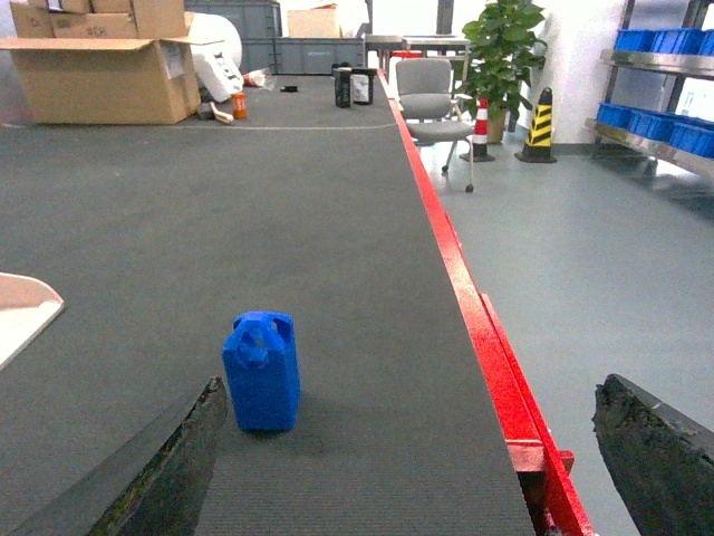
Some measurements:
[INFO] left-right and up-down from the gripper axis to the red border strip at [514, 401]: 119 millimeters right; 221 millimeters down
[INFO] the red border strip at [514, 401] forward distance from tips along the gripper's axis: 210 millimeters
